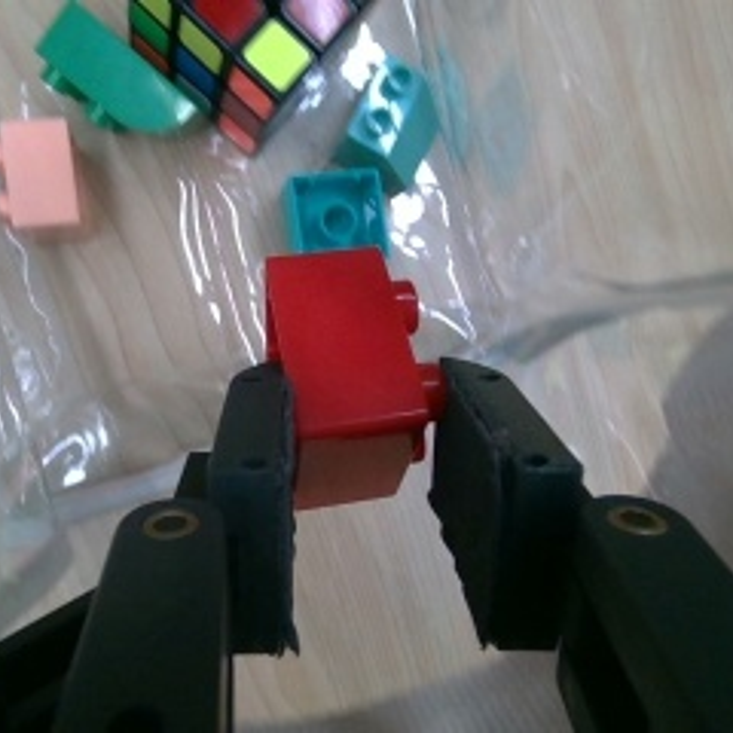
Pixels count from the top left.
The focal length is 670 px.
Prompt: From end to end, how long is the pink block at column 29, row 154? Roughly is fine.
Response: Best guess, 3 centimeters.

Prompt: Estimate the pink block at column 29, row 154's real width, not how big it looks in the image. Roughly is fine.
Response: 2 centimeters

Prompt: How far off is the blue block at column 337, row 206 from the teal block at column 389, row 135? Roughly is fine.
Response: Estimated: 3 centimeters.

